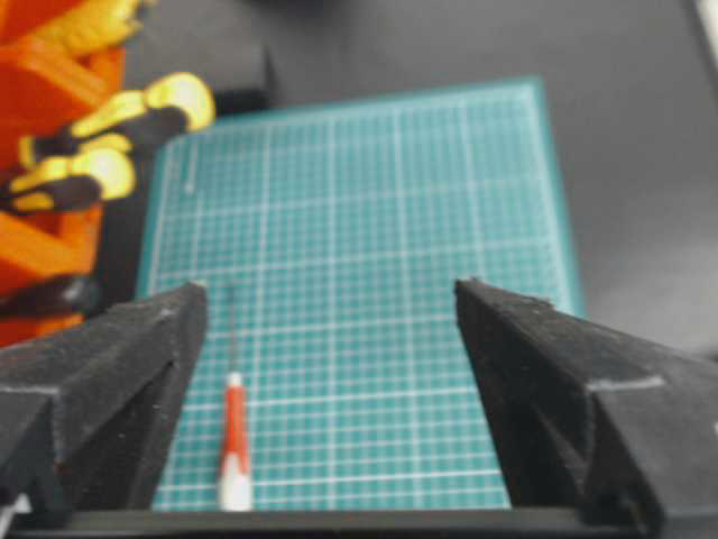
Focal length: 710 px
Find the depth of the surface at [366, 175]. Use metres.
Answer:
0.512
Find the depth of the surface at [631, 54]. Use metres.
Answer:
0.532
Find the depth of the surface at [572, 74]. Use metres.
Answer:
0.531
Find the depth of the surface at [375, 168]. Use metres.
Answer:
0.514
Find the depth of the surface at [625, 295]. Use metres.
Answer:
0.438
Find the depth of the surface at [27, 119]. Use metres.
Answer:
0.372
